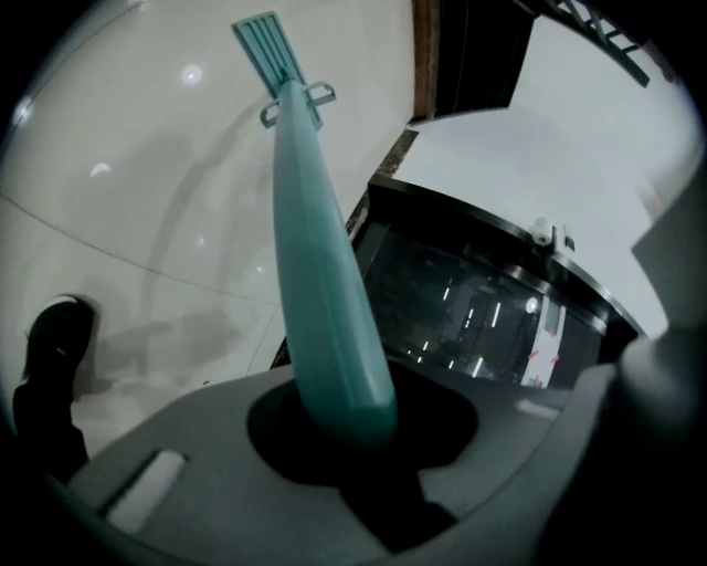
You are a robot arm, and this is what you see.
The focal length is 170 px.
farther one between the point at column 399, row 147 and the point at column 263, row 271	The point at column 399, row 147
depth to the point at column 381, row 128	0.699 m
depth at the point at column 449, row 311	0.775 m
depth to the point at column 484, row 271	0.794 m
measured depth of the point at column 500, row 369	0.637 m
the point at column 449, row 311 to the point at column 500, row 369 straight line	0.434 m
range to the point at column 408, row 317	0.803 m
